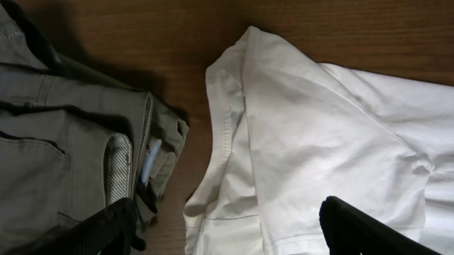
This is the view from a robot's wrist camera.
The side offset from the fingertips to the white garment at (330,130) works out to 111mm to the right.
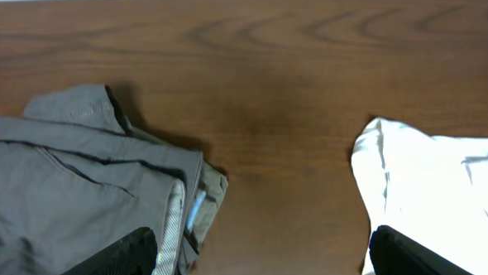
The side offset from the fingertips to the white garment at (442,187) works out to 247mm to the right.
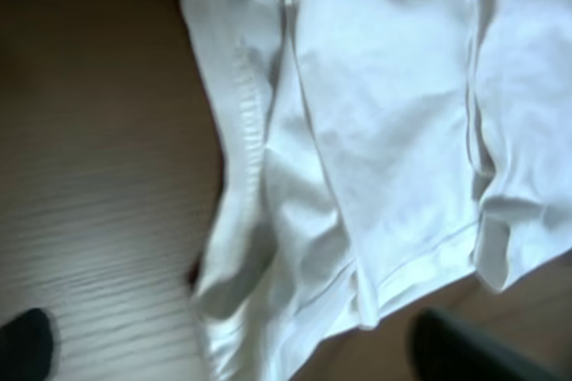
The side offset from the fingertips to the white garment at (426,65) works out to 102mm to the right.
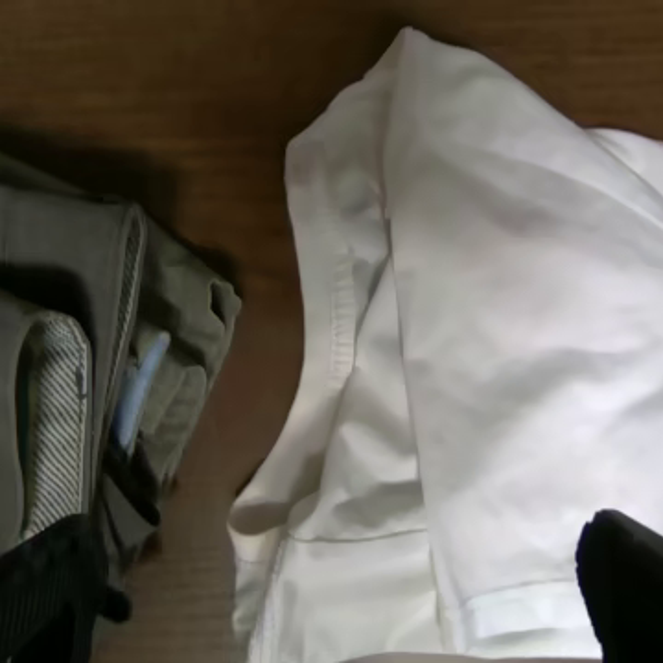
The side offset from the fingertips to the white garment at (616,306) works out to 113mm to the right.
